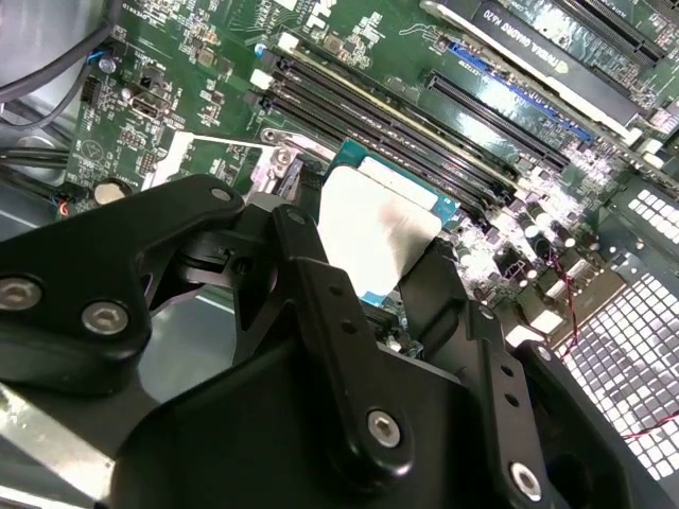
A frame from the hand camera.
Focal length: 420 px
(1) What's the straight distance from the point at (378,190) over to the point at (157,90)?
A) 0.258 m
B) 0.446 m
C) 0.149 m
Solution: C
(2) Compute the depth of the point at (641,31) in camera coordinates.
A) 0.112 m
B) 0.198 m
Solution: B
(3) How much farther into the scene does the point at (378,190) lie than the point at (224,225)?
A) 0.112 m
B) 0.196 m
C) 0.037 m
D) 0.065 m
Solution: C
